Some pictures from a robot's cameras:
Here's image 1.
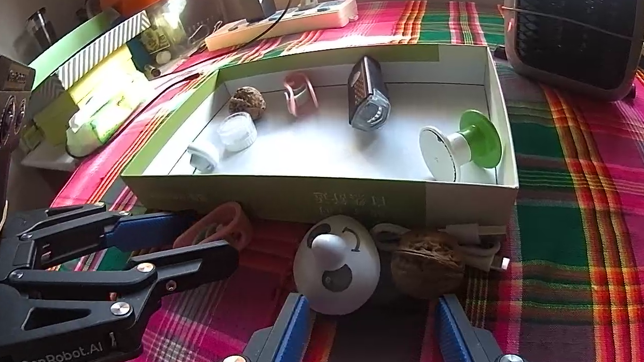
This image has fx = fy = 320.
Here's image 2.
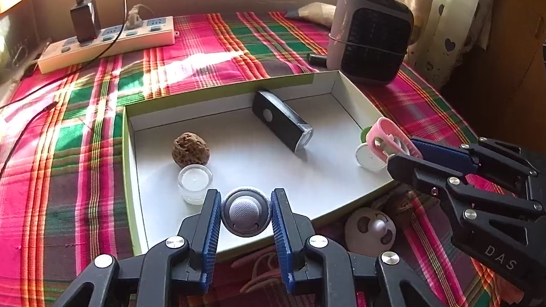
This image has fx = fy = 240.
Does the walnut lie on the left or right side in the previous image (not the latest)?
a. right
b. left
a

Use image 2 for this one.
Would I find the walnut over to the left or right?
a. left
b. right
a

